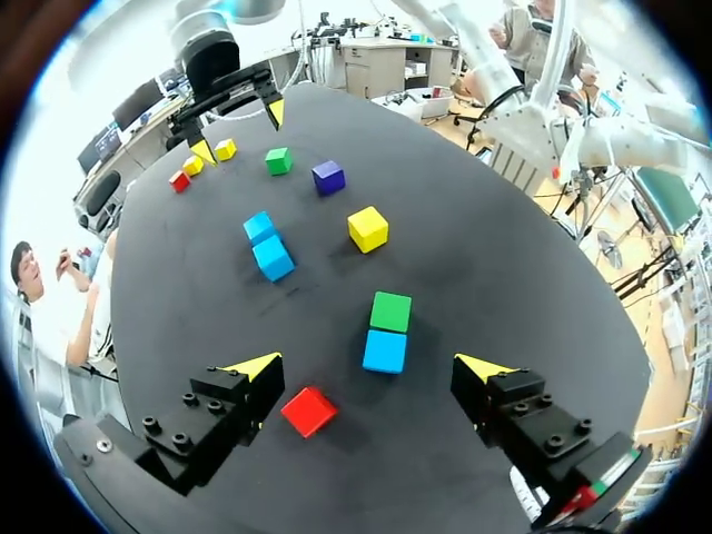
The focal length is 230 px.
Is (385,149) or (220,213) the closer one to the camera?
(220,213)

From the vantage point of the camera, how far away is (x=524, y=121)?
38.2 cm

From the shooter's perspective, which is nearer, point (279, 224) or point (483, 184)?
point (279, 224)

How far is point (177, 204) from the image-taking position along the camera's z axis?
1.041 feet

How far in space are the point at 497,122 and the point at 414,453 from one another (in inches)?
26.95

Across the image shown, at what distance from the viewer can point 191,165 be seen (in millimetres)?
335

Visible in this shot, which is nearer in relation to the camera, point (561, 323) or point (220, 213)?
point (561, 323)

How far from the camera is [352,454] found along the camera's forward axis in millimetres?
157

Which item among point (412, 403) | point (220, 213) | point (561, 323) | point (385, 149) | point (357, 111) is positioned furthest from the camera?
point (357, 111)

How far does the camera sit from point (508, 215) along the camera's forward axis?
271 millimetres

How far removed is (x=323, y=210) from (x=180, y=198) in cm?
30.8

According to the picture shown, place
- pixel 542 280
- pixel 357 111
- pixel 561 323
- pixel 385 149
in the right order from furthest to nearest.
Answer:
pixel 357 111, pixel 385 149, pixel 542 280, pixel 561 323

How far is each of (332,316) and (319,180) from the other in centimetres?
16.9

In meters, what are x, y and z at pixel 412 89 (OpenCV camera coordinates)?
(0.428, -1.735, 1.694)

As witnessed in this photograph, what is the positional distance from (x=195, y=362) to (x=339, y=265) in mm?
199

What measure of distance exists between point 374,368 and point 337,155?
1.028 ft

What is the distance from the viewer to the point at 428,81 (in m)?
1.72

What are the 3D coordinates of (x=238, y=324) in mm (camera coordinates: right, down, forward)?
(-134, 54, 215)

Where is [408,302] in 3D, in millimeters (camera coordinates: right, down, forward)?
(34, 24, 190)

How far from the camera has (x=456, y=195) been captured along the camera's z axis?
0.29 meters

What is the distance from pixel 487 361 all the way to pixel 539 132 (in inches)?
21.26

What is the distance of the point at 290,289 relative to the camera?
23.2 centimetres

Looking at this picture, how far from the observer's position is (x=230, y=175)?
0.34 metres
